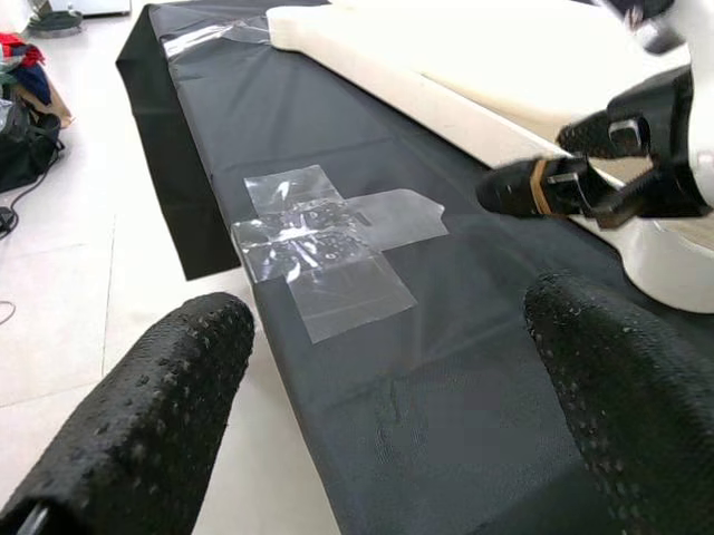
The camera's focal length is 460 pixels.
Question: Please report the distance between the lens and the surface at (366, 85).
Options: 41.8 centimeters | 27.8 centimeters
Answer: 41.8 centimeters

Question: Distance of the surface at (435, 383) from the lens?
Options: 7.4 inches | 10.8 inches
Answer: 7.4 inches

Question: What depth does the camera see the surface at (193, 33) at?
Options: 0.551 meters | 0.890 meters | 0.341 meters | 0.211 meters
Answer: 0.551 meters

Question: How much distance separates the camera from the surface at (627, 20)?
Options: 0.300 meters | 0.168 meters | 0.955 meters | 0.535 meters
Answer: 0.168 meters

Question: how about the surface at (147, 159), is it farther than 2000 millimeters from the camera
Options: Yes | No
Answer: No

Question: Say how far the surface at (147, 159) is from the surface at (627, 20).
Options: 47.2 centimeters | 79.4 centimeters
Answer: 79.4 centimeters

